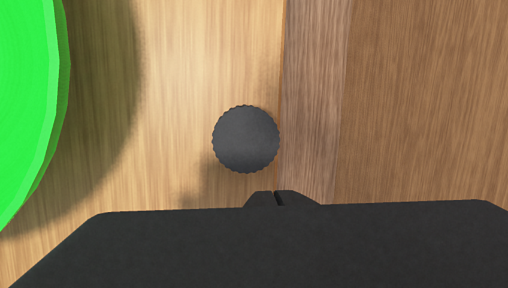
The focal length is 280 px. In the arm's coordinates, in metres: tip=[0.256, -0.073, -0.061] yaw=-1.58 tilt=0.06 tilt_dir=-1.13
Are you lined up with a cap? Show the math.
Cap: pixel (245, 139)
Where the gripper would land: (266, 183)
Offset right in the picture ≈ -0.011 m
Offset up in the picture ≈ 0.029 m
Picture right, in the arm's axes = (cos(yaw), sin(yaw)) = (cos(-1.58), sin(-1.58)) = (-0.009, -1.000)
Picture up, in the arm's axes = (-sin(yaw), cos(yaw)) = (1.000, -0.009)
Move = offset right × picture right + offset up × picture up = -0.011 × (-0.009, -1.000) + 0.029 × (1.000, -0.009) = (0.029, 0.011) m
Target = tip + move = (0.256, -0.073) + (0.029, 0.011) = (0.285, -0.062) m
Length of the move = √(0.029² + 0.011²) = 0.031 m
Lined up (within 0.02 m)? 0.031 ≥ 0.02, so no
